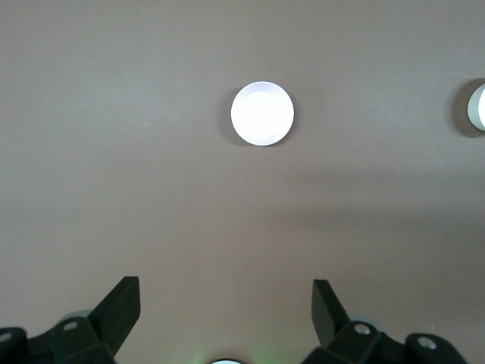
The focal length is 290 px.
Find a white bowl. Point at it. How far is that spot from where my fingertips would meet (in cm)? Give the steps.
Where the fingertips would meet: pixel (226, 296), depth: about 16.4 cm
White bowl: pixel (261, 111), depth: about 60.0 cm
Ahead = object depth - fingertip depth = 60.0 - 16.4 = 43.6 cm
Right of the fingertips: about 4.5 cm
Down from the fingertips: about -21.2 cm
Straight-line distance = sqrt(ahead^2 + right^2 + down^2) = sqrt(43.6^2 + 4.5^2 + (-21.2)^2) = 48.7 cm
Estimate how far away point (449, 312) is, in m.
0.675
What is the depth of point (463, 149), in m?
0.616
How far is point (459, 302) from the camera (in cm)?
67.1
